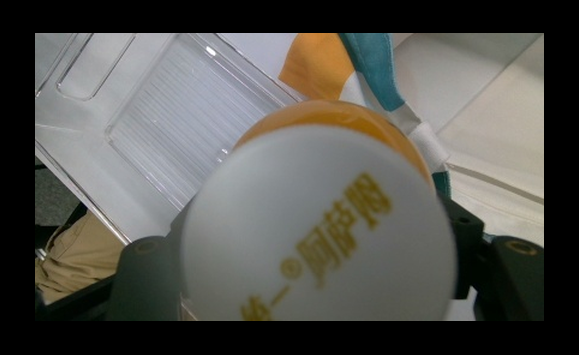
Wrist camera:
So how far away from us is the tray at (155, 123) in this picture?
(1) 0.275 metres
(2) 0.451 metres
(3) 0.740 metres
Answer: (1)
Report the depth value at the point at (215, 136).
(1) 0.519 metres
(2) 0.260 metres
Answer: (2)
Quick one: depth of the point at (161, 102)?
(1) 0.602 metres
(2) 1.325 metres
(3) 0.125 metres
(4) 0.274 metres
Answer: (4)
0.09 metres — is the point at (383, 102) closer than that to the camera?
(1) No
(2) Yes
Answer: (1)
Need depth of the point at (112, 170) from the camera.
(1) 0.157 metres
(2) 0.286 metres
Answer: (2)
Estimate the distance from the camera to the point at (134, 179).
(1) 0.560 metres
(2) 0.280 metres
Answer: (2)
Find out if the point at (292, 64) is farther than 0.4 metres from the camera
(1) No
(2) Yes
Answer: (1)
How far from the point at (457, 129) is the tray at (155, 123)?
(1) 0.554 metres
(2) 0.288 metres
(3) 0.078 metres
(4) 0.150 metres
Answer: (2)
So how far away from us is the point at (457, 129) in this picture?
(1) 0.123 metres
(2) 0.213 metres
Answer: (2)
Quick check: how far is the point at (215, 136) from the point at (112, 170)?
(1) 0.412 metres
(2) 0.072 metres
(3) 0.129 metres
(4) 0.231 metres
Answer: (3)
